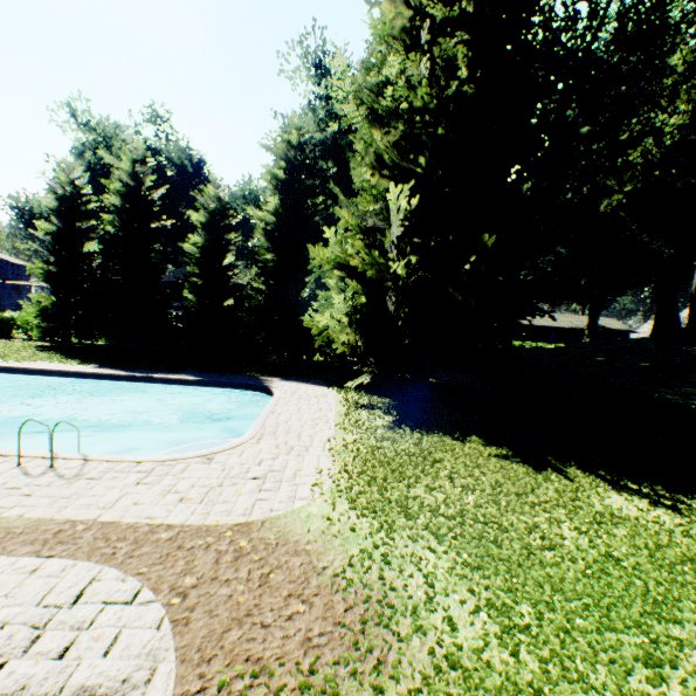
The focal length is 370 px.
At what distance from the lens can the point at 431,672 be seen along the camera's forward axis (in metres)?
4.12

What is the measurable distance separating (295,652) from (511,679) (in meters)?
2.38

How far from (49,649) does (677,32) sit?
19391mm

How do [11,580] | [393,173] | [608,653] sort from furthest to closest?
[393,173] → [11,580] → [608,653]

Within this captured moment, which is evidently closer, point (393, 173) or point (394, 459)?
point (394, 459)

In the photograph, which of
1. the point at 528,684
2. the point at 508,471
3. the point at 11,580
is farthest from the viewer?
the point at 508,471

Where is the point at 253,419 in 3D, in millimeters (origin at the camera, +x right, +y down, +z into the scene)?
(-4690, 3553, 18764)

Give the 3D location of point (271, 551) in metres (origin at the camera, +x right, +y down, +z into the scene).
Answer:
(-1.20, 3.23, 5.99)

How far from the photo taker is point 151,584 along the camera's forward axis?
16.9 feet

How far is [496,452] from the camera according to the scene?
440 inches

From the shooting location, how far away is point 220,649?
4.24 metres

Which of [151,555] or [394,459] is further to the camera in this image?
[394,459]

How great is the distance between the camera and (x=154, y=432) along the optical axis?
17260mm

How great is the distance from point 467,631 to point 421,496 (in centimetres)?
343

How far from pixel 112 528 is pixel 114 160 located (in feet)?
87.4

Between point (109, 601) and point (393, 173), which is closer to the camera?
point (109, 601)

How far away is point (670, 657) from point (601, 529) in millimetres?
2997

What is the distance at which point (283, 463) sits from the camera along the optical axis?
9371 millimetres

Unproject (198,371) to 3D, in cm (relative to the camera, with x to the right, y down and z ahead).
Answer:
(-825, 129, 2089)

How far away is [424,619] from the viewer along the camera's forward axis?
483cm

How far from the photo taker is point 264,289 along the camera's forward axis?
1087 inches

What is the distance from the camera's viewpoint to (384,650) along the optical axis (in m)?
4.35

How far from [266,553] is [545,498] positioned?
6221 mm
